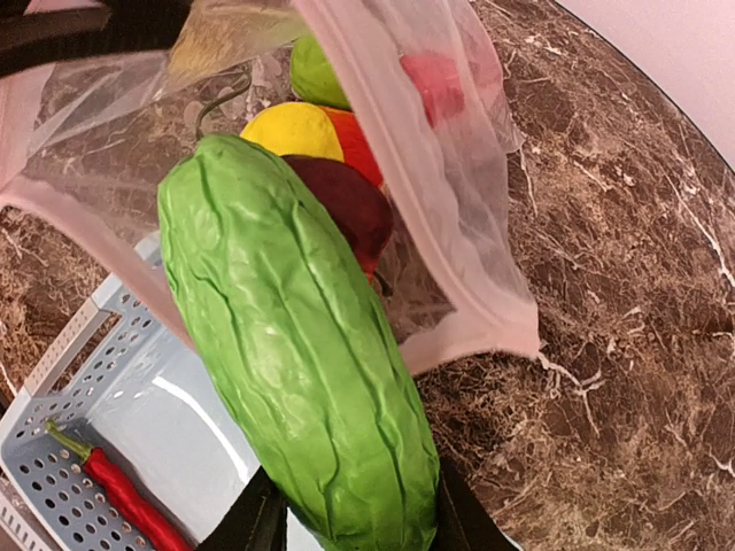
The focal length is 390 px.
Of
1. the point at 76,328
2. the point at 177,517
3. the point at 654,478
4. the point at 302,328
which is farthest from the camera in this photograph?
the point at 654,478

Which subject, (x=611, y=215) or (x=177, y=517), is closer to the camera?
(x=177, y=517)

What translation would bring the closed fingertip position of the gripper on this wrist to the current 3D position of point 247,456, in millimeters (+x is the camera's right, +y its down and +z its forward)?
(-79, 77, 162)

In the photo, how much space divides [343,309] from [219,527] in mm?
48

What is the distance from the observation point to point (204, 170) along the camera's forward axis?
0.231 feet

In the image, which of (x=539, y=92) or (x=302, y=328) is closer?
(x=302, y=328)

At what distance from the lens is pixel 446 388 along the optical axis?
274 millimetres

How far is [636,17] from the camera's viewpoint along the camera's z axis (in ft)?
1.023

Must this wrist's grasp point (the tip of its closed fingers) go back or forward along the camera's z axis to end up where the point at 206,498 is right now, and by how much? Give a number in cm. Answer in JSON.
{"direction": "forward", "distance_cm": 15.3}

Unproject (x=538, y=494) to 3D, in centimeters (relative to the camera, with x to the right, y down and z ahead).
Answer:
(14.7, 17.7, 26.3)

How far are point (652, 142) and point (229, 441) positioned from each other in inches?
19.50

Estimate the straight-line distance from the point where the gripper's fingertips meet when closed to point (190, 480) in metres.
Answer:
0.223

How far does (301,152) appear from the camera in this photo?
198mm

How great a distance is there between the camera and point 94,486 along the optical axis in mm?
226

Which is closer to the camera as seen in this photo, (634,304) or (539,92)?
(634,304)

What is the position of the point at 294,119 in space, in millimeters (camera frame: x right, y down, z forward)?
(-34, -85, 202)

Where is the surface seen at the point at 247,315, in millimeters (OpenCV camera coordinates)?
(-19, 7, 68)

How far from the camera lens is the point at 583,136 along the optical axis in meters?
0.319

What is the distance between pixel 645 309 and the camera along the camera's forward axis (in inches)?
11.60

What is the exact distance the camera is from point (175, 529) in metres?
0.232

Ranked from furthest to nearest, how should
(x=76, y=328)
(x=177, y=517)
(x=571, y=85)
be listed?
1. (x=571, y=85)
2. (x=177, y=517)
3. (x=76, y=328)

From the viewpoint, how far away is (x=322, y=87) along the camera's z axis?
250 mm

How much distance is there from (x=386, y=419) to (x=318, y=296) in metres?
0.026

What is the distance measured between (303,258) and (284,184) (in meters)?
0.016

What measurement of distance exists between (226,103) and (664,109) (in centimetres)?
47.9

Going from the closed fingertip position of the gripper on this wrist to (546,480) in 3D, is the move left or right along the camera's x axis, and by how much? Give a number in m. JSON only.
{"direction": "right", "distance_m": 0.153}

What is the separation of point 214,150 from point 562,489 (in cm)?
34.3
